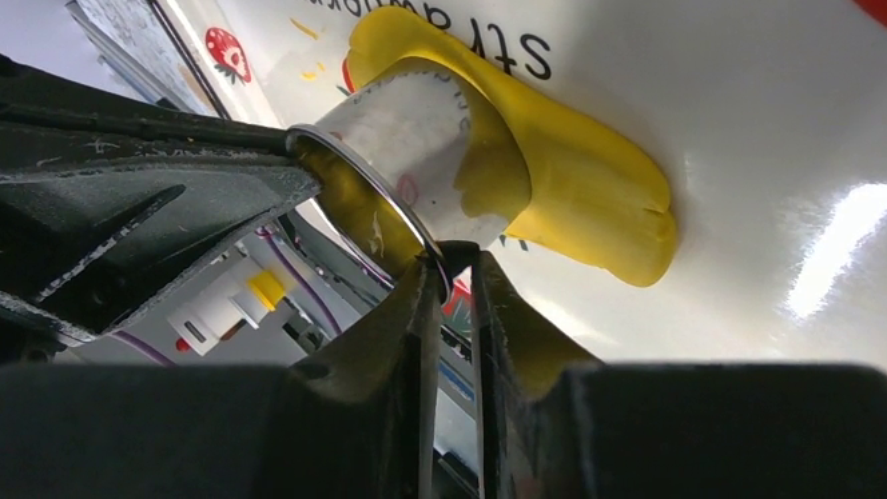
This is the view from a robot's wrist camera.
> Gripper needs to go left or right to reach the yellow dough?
right
